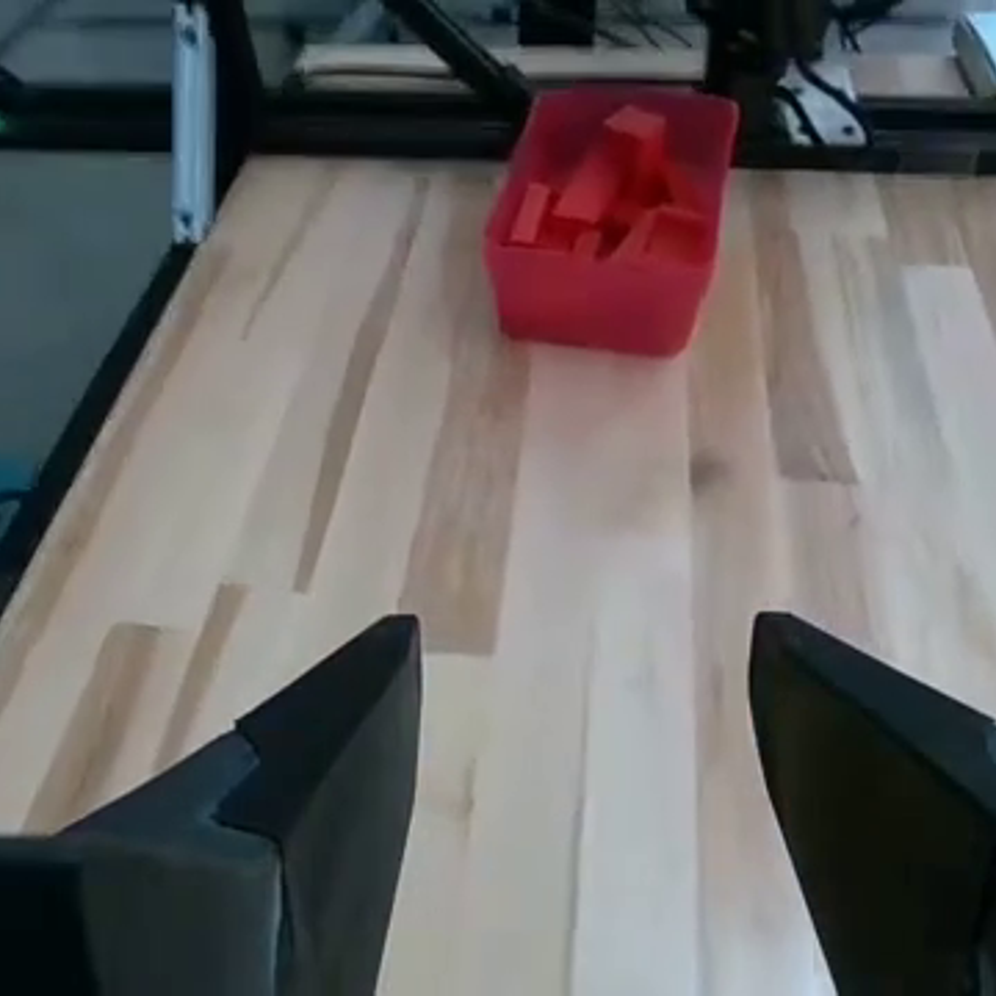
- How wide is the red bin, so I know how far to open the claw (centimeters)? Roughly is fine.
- Something like 13 centimetres.
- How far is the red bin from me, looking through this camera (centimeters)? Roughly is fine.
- That's 50 centimetres.
